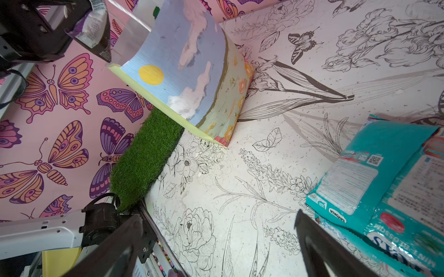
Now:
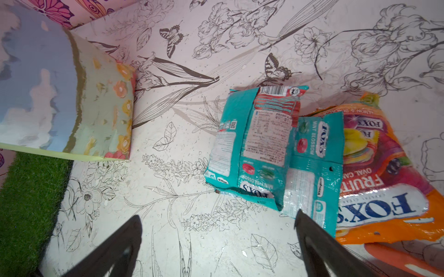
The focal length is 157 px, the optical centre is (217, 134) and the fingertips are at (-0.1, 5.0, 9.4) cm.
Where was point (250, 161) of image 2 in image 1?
[398, 215]
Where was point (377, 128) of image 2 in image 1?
out of view
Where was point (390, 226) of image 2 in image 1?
out of view
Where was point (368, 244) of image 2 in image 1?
out of view
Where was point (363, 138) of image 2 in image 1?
out of view
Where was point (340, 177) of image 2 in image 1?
out of view
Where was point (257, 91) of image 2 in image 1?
[433, 132]
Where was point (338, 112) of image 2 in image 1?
out of view
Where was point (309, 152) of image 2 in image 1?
out of view
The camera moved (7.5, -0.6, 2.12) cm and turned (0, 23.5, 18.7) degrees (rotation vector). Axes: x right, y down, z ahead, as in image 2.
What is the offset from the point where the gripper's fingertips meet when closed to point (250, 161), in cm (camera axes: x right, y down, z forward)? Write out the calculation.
Match in image 1: (398, 215)
Lens distortion: small
Corrected for the turn = (398, 215) rotated by (0, -23.5, -18.7) degrees = (303, 156)
Disparity in x = 303 - 250 = 53 px
Pixels from centre = 303 - 217 = 86 px
Depth = (focal length * move right - pixels from centre * move ahead) / disparity = (157 * 7.5 - 86 * 2.12) / 53 = (1177.5 - 182.32) / 53 = 995.18 / 53 = 18.8 cm
Right of the camera ~ 3.9 cm
Down from the camera ~ 3.0 cm
Offset = (right, down, depth) - fingertips = (3.9, 3.0, 18.8) - (-0.1, 5.0, 9.4) = (4.0, -2.0, 9.4) cm
Between the fingers? no
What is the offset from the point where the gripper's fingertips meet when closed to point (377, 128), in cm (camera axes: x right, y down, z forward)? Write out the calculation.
Match in image 1: out of view, so can't triangulate
Depth by eye ~ 18.0 cm
Right of the camera ~ 18.5 cm
Down from the camera ~ -0.7 cm
Offset = (right, down, depth) - fingertips = (18.5, -0.7, 18.0) - (-0.1, 5.0, 9.4) = (18.6, -5.7, 8.6) cm
Between the fingers? no
